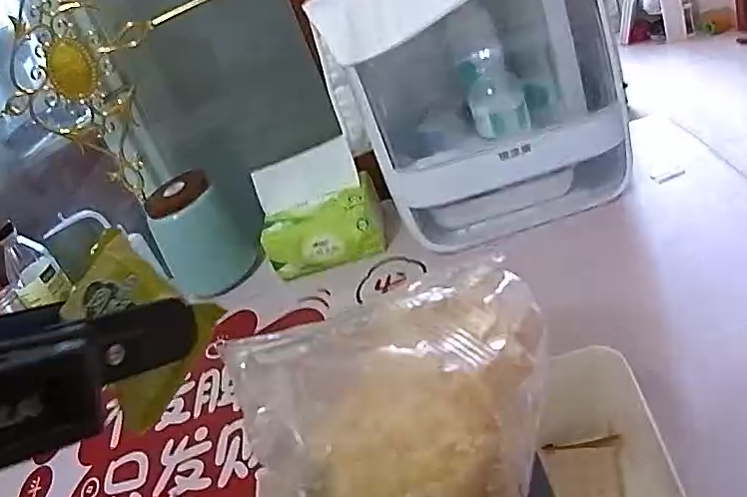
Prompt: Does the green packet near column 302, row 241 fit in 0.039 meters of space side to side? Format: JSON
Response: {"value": false}

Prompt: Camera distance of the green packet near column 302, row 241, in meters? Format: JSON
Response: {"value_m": 0.668}

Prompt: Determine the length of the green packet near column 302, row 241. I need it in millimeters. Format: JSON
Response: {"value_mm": 138}

